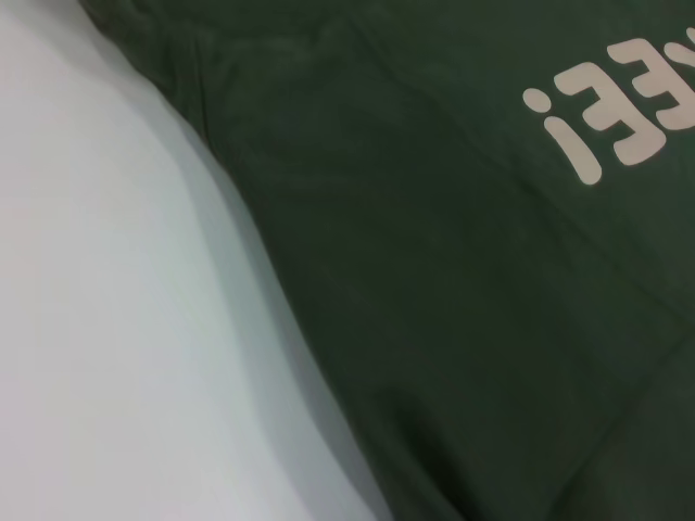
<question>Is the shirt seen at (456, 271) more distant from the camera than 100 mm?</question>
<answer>yes</answer>
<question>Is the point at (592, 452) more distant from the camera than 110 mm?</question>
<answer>yes</answer>
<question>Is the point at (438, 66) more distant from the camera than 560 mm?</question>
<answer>no</answer>
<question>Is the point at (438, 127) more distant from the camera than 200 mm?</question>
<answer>yes</answer>
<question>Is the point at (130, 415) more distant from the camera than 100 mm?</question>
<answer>yes</answer>
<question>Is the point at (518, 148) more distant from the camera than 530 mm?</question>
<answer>no</answer>
